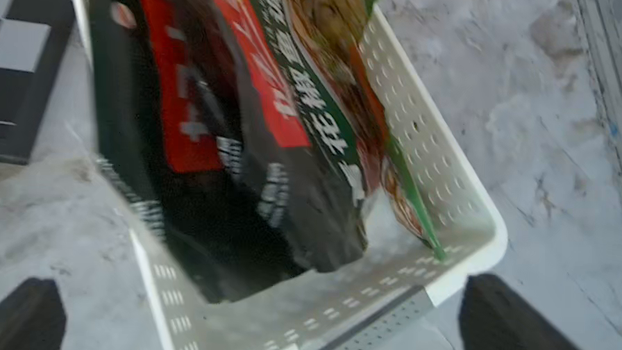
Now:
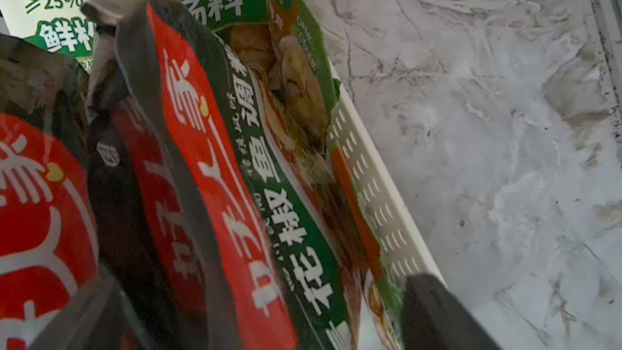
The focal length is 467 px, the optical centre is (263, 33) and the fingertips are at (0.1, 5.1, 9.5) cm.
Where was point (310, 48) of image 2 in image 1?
out of view
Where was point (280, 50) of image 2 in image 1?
out of view
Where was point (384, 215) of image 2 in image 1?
[405, 109]
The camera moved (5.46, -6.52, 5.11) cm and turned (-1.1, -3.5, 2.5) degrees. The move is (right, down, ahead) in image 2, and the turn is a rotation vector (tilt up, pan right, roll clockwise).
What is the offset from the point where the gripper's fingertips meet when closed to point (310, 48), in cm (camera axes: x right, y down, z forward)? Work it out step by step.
Same point in image 1: out of view, so can't triangulate
Depth by eye: about 27.1 cm
Right of the camera = (x - centre x) * depth / focal length = (310 - 263) * 27.1 / 467 = 2.7 cm
Down from the camera = (y - centre y) * depth / focal length = (48 - 33) * 27.1 / 467 = 0.9 cm
From the fingertips = (right, down, depth) - fingertips = (2.7, 0.9, 27.1) - (0.1, 5.1, 9.5) = (2.6, -4.2, 17.6) cm
Would the fingertips close on that exact spot? no
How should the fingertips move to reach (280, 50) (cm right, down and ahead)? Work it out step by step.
Same point in image 1: out of view, so can't triangulate
Depth by eye: about 33.2 cm
Right of the camera = (x - centre x) * depth / focal length = (280 - 263) * 33.2 / 467 = 1.2 cm
Down from the camera = (y - centre y) * depth / focal length = (50 - 33) * 33.2 / 467 = 1.2 cm
From the fingertips = (right, down, depth) - fingertips = (1.2, 1.2, 33.2) - (0.1, 5.1, 9.5) = (1.1, -3.9, 23.7) cm
Would the fingertips close on that exact spot? no
